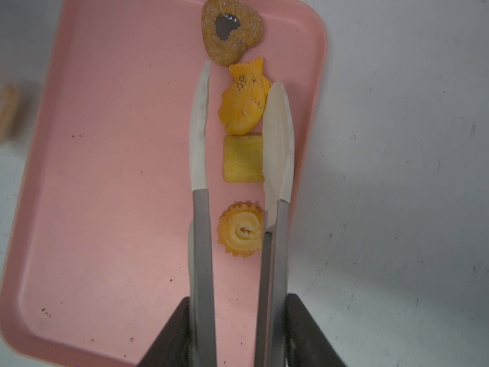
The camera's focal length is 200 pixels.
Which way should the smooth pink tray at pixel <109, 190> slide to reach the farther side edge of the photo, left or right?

right

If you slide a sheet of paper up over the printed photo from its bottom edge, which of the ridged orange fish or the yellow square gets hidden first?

the yellow square

